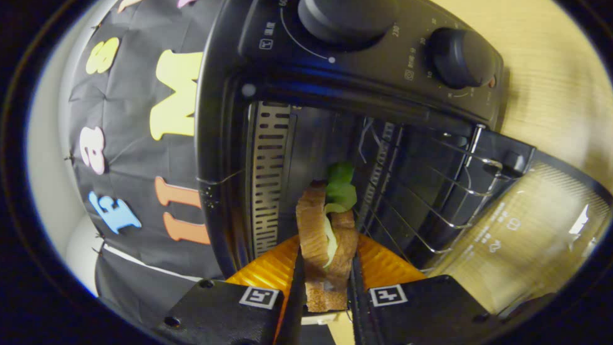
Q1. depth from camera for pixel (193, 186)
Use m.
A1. 0.54m

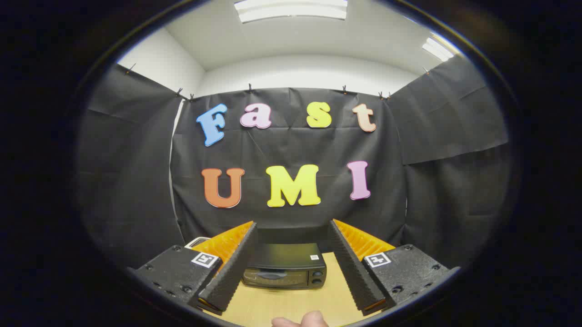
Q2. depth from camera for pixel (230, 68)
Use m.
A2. 1.38m

